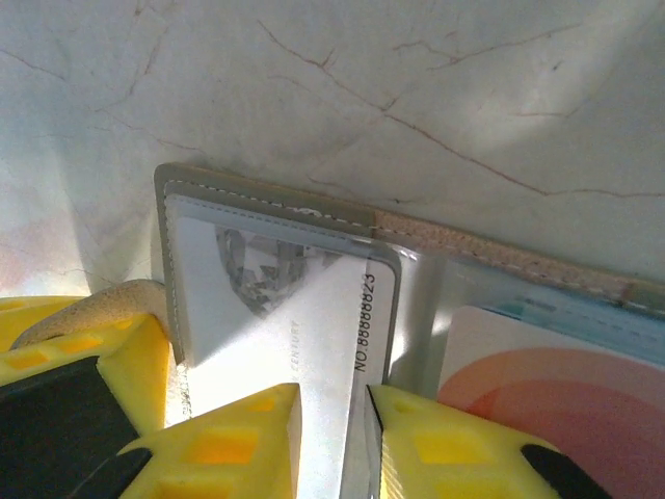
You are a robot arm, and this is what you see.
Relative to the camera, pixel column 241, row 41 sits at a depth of 8.2 cm.
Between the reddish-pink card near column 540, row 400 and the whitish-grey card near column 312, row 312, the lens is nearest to the reddish-pink card.
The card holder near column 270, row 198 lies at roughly 9.1 cm from the camera.
